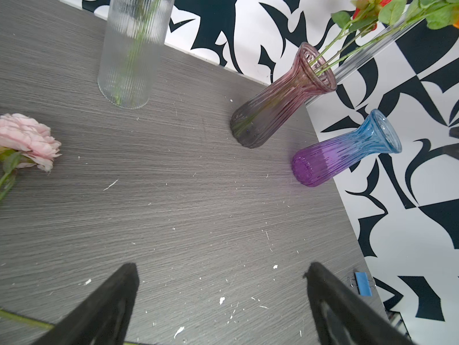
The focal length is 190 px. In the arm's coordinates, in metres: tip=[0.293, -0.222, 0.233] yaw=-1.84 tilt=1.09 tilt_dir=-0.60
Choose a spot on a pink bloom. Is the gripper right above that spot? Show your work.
Pink bloom: at (18, 137)
Going straight down, the gripper lands at: (129, 283)
Error right in the picture ~ -0.149 m
Error up in the picture ~ 0.126 m
Picture right, in the arm's axes = (cos(yaw), sin(yaw)) = (cos(-1.84), sin(-1.84)) = (-0.266, -0.964)
Picture up, in the arm's axes = (-sin(yaw), cos(yaw)) = (0.964, -0.266)
Move = error right * picture right + error up * picture up = -0.149 * (-0.266, -0.964) + 0.126 * (0.964, -0.266) = (0.161, 0.110) m
New position = tip + move = (0.293, -0.222) + (0.161, 0.110) = (0.454, -0.112) m
Length of the move = sqrt(0.161**2 + 0.110**2) = 0.195 m
Lined up (within 0.02 m)? 0.195 >= 0.02, so no
